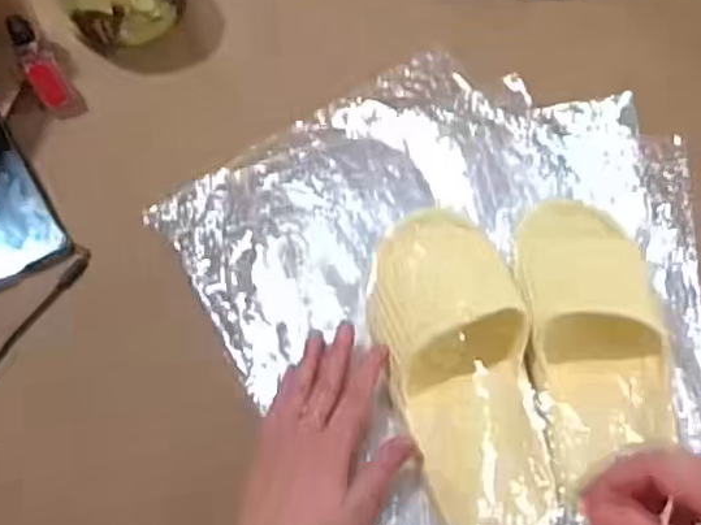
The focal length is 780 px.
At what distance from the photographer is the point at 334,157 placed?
67.1cm

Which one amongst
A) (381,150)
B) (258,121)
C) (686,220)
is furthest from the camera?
(258,121)

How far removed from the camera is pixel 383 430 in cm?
56.6

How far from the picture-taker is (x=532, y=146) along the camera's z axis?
664mm

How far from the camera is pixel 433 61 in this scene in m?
0.693

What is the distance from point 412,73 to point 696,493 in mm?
461

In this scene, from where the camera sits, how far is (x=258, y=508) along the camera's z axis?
1.704ft

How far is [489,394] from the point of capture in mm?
493

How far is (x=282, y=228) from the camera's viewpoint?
647mm

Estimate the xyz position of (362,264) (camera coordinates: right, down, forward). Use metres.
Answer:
(0.010, 0.002, 0.626)

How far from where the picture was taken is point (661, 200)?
623 mm

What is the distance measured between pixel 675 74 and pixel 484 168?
20.5cm

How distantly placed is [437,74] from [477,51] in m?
0.078

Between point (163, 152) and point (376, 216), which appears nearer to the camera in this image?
point (376, 216)

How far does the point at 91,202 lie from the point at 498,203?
337 mm

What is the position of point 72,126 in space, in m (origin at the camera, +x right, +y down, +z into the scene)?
(-0.235, -0.116, 0.705)

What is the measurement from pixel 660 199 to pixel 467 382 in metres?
0.251

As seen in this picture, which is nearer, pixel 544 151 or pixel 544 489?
pixel 544 489

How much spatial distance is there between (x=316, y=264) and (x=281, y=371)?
91 millimetres

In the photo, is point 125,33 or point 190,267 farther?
point 125,33

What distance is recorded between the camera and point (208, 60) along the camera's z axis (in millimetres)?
762

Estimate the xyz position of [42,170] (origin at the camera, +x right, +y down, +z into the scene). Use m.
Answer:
(-0.250, -0.075, 0.680)

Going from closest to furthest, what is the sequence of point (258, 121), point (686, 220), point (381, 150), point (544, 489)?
point (544, 489)
point (686, 220)
point (381, 150)
point (258, 121)
